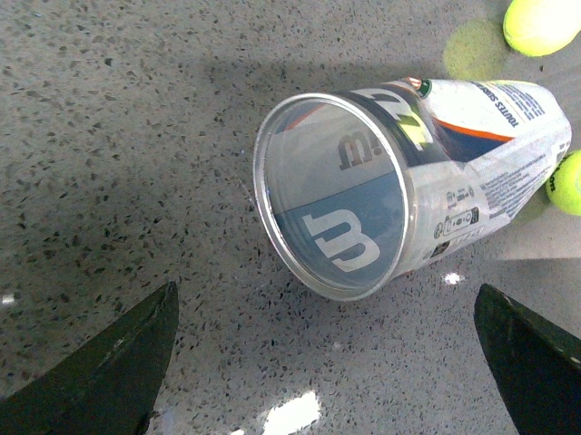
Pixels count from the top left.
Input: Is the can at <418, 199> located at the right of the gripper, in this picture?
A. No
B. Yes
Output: B.
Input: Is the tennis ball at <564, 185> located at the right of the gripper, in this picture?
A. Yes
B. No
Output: A.
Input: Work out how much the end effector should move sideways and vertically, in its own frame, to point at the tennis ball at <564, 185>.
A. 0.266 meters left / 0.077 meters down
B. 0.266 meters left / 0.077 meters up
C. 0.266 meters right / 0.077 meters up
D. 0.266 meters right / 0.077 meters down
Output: D.
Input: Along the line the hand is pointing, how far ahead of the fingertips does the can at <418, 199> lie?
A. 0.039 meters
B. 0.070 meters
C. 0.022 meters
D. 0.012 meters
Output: C.
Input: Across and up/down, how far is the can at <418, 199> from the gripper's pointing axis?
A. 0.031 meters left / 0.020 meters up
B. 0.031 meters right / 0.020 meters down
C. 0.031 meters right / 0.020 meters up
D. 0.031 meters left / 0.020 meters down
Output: C.
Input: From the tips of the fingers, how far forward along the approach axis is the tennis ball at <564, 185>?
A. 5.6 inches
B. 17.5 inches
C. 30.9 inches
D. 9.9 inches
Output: D.
